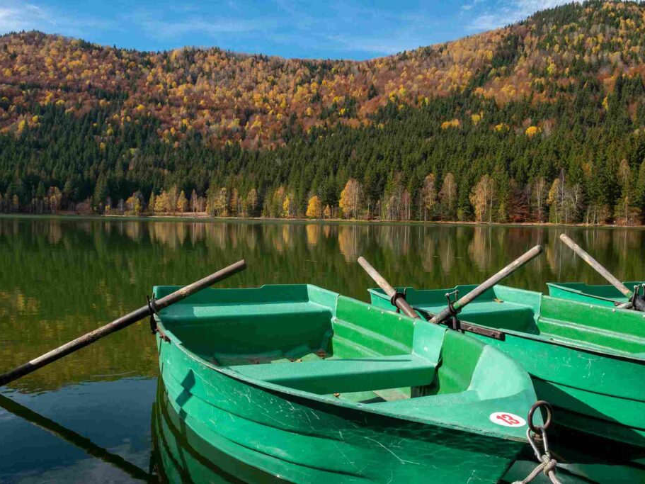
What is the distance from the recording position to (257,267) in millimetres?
28624

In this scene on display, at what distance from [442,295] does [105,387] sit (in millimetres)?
7029

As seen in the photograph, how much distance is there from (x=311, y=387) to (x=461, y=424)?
2632mm

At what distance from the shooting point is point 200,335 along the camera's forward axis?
32.1ft

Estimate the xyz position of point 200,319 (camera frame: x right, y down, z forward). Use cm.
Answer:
(-204, 130, 975)

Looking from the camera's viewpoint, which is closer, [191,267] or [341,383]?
[341,383]

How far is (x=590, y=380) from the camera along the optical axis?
699 centimetres

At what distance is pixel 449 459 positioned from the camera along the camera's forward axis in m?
4.70

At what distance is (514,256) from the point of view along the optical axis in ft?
121

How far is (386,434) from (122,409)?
5580 mm

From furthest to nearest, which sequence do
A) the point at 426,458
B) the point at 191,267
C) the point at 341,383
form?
the point at 191,267
the point at 341,383
the point at 426,458

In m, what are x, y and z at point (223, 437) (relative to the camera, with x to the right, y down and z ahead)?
(-1.12, 2.22, 6.62)

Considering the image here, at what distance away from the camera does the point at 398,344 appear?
816cm

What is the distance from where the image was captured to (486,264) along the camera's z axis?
3145 centimetres

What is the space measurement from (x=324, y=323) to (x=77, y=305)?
10.3 metres

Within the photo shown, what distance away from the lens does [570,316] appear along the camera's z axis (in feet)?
34.8

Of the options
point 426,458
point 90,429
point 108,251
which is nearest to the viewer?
point 426,458

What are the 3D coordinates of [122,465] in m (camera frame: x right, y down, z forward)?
(-2.48, 2.78, 7.28)

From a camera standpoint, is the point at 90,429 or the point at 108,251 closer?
the point at 90,429

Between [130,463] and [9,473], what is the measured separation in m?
1.35

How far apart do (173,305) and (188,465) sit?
167 inches

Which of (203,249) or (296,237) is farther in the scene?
(296,237)

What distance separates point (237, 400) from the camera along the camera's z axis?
607cm
